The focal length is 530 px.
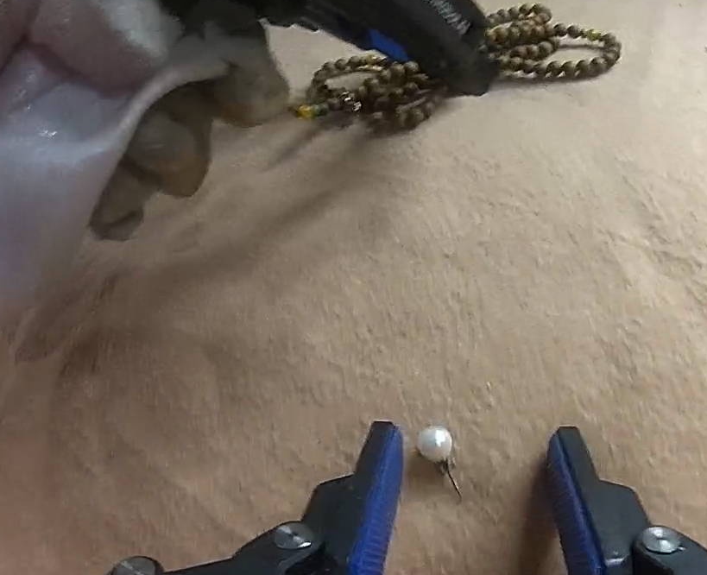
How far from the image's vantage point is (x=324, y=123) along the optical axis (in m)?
0.23

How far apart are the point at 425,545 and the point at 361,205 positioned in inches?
4.56

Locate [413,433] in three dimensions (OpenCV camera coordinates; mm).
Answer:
(15, 38, 133)

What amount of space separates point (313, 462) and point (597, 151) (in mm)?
141

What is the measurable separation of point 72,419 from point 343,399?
0.11 metres

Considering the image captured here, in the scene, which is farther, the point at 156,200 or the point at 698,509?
the point at 156,200

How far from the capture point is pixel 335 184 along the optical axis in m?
0.20

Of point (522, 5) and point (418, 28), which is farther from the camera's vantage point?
point (522, 5)

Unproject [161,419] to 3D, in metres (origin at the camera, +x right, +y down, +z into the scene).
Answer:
(-0.063, 0.041, 0.161)

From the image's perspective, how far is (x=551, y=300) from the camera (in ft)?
0.47

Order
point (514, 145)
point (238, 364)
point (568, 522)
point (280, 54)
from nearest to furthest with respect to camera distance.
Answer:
1. point (568, 522)
2. point (238, 364)
3. point (514, 145)
4. point (280, 54)

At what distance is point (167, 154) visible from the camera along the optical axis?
14.1 cm

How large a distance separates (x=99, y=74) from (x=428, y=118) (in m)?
0.14

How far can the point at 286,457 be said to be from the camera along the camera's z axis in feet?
0.46

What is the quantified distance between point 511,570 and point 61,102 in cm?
15.2

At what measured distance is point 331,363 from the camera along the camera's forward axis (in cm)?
15.3

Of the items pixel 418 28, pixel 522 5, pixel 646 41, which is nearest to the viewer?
pixel 418 28

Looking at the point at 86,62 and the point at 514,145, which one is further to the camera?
the point at 514,145

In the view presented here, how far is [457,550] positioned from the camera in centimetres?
11.2

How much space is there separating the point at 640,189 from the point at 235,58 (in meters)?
0.13

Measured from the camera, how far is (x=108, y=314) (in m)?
0.20

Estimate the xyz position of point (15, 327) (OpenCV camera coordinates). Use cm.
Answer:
(-16.2, 1.7, 21.4)

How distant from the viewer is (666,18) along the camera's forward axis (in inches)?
8.62
